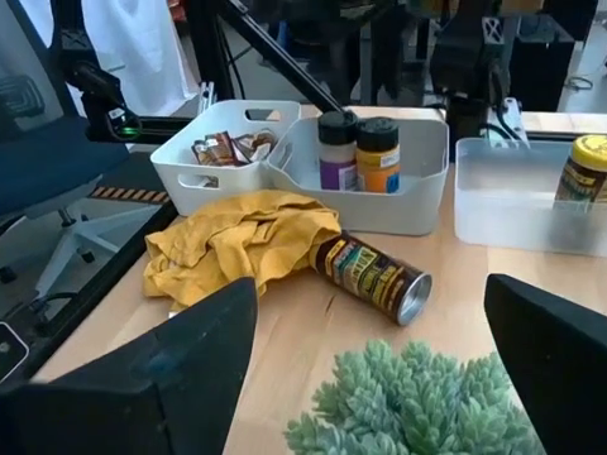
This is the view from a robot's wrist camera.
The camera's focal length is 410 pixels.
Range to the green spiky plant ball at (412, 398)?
6.3 inches
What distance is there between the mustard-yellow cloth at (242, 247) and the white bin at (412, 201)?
7.1 inches
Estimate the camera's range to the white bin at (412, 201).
16.6 inches
